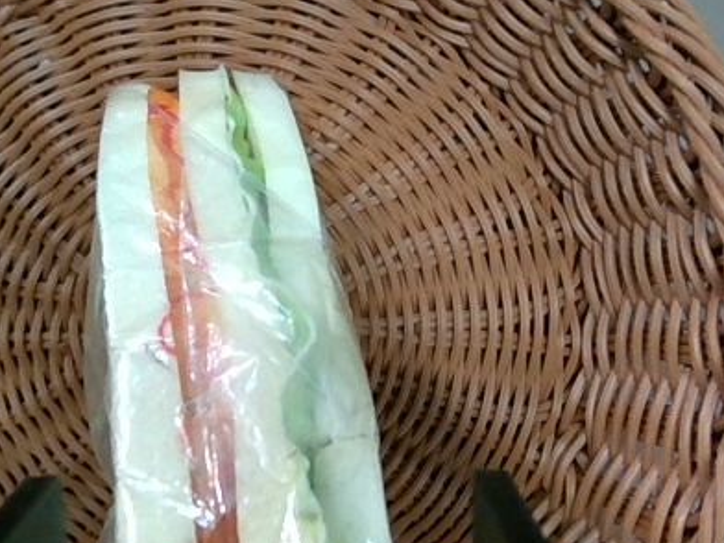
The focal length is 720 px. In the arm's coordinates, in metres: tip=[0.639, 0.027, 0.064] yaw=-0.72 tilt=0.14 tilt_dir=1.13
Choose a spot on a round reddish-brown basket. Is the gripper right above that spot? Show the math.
Round reddish-brown basket: at (551, 204)
Going straight down, the gripper lands at: (262, 452)
Error right in the picture ≈ 0.082 m
Error up in the picture ≈ 0.055 m
Picture right, in the arm's axes = (cos(yaw), sin(yaw)) = (cos(-0.72), sin(-0.72)) = (0.752, -0.659)
Picture up, in the arm's axes = (-sin(yaw), cos(yaw)) = (0.659, 0.752)
Move = error right × picture right + error up × picture up = 0.082 × (0.752, -0.659) + 0.055 × (0.659, 0.752) = (0.098, -0.013) m
New position = tip + move = (0.639, 0.027) + (0.098, -0.013) = (0.737, 0.014) m
Length of the move = √(0.098² + (-0.013)²) = 0.099 m
Lined up (within 0.02 m)? 0.099 ≥ 0.02, so no
